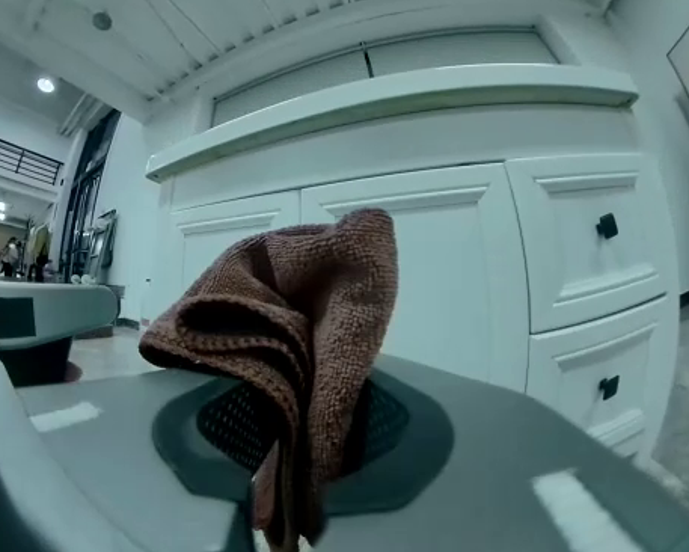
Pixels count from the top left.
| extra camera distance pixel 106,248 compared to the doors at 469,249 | 1.76 m |
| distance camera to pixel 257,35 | 1.38 m |
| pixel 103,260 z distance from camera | 2.02 m |
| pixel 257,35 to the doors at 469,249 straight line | 2.75 m |
